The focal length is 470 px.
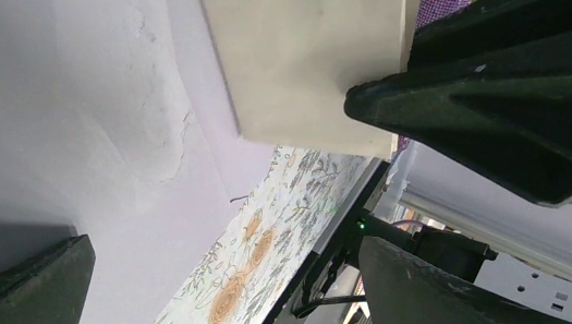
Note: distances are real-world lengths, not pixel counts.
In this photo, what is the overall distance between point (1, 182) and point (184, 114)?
73 mm

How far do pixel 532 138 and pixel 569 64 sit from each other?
0.029m

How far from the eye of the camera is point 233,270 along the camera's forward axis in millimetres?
282

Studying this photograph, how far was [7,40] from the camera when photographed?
9.6 cm

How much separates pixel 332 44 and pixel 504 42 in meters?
0.052

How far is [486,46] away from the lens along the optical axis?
15.6cm

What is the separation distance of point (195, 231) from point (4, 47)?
0.133 meters

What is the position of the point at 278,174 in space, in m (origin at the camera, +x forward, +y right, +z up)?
(0.282, -0.006, -0.007)

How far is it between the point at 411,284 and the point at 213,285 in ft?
0.563

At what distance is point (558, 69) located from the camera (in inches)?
5.31

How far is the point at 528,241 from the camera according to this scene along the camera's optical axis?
84.1 centimetres

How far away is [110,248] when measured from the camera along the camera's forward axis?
0.521ft

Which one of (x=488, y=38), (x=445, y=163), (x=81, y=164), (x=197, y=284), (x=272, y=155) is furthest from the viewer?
(x=445, y=163)

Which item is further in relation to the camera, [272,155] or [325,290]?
[325,290]

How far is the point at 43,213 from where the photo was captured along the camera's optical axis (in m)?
0.124

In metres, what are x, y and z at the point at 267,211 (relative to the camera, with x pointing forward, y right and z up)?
(0.292, -0.012, -0.031)

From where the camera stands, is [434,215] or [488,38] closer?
[488,38]

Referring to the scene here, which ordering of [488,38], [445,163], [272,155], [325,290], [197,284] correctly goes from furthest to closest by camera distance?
[445,163], [325,290], [272,155], [197,284], [488,38]

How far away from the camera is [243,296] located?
321 mm

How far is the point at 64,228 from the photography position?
0.134 m

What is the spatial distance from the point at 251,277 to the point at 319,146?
14.6cm

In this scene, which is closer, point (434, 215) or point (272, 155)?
point (272, 155)

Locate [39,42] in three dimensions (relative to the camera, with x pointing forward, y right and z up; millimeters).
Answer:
(103, -57, 28)
